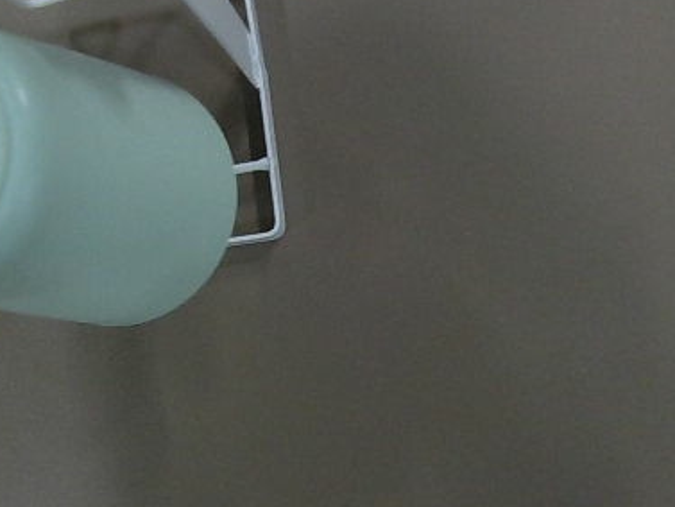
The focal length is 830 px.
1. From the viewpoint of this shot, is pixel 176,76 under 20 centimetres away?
No.
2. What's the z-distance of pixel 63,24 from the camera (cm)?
The camera is 33.9 centimetres from pixel 63,24.
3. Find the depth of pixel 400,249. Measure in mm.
It's 321 millimetres away.
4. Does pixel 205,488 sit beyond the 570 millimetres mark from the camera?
No.
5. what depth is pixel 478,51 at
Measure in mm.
It's about 321 millimetres away.
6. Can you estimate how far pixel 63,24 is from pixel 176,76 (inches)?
Around 2.0 inches.
